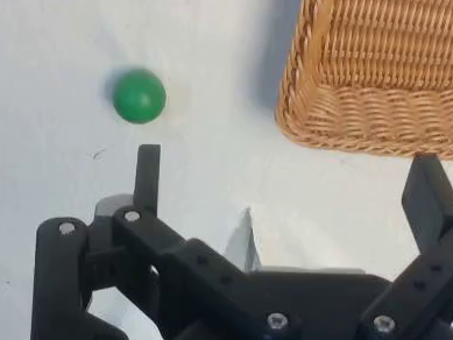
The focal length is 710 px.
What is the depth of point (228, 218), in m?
0.709
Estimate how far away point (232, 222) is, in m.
0.714
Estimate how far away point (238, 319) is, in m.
0.138
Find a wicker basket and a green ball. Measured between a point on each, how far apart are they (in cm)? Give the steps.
Wicker basket: at (418, 63), depth: about 56.7 cm
Green ball: at (139, 97), depth: about 57.0 cm
Offset across the image: about 22.4 cm
Depth offset = 57.0 - 56.7 = 0.3 cm
Distance = sqrt(offset across the image^2 + depth offset^2) = sqrt(22.4^2 + 0.3^2) = 22.4 cm
